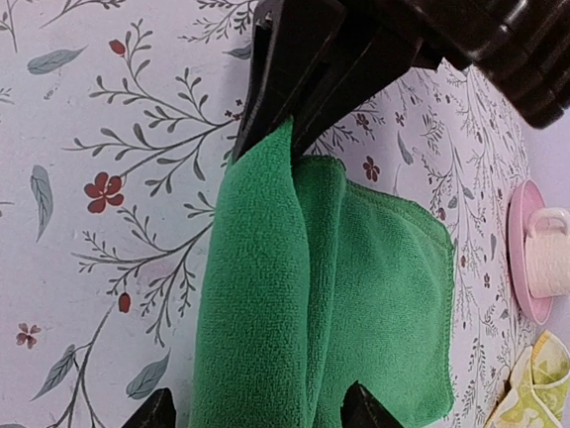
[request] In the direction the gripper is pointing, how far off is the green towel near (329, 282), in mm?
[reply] about 62 mm
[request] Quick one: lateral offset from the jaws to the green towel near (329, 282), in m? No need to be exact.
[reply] 0.03 m to the right
